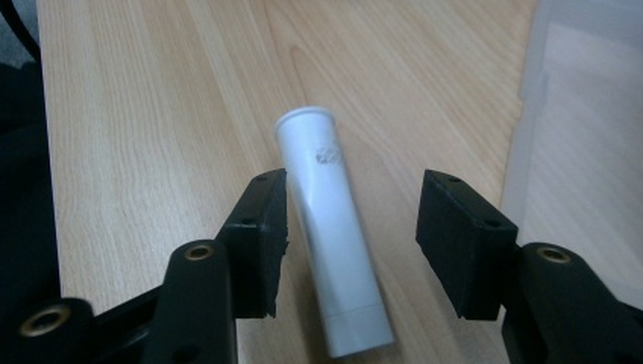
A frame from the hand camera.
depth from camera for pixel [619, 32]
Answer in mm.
205 mm
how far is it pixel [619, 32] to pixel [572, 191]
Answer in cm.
13.4 cm
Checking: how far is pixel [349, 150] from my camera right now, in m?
0.153 m
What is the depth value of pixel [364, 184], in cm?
14.5 cm
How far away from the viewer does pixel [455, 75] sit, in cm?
18.1 cm
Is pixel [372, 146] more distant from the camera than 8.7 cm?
yes
